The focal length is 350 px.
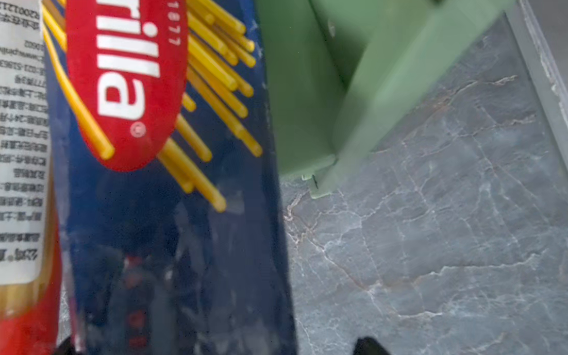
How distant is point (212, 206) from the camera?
3.23 inches

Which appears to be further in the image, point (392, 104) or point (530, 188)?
point (530, 188)

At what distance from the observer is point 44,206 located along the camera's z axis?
0.344ft

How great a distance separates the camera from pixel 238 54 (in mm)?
92

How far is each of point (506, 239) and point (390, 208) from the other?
0.067 m

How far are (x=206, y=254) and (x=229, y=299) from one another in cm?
1.1

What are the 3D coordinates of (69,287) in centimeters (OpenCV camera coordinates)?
(-5.0, 2.4, 7.4)

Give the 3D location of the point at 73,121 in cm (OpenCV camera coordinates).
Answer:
(-5.3, -1.3, 7.8)

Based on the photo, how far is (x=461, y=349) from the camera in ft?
0.767

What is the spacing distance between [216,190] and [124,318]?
0.110 ft

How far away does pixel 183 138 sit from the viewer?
8.2cm

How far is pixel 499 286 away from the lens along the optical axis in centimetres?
23.9

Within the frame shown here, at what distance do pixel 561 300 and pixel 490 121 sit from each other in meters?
0.105

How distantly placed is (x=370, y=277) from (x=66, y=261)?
0.199 metres

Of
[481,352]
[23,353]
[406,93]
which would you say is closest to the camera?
[406,93]

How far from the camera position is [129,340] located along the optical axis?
0.074m

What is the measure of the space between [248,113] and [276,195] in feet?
0.069

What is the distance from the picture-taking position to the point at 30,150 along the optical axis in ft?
0.339

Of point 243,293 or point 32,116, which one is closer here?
point 243,293

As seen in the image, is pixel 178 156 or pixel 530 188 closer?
pixel 178 156

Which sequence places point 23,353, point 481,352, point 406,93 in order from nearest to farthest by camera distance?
point 406,93
point 23,353
point 481,352

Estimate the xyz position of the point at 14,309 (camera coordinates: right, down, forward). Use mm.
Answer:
(-83, 38, 96)

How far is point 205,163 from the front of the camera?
0.083 meters
